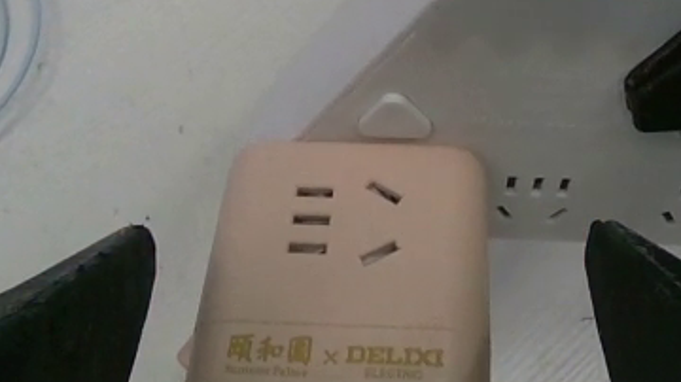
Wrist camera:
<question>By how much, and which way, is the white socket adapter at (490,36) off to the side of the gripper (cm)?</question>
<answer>Right 2.2 cm</answer>
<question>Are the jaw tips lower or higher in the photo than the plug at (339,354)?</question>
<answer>Higher</answer>
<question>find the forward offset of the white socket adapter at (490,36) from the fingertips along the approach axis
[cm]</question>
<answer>1.9 cm</answer>
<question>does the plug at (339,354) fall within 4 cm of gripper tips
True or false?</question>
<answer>True</answer>
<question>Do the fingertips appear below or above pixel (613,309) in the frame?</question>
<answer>Above</answer>
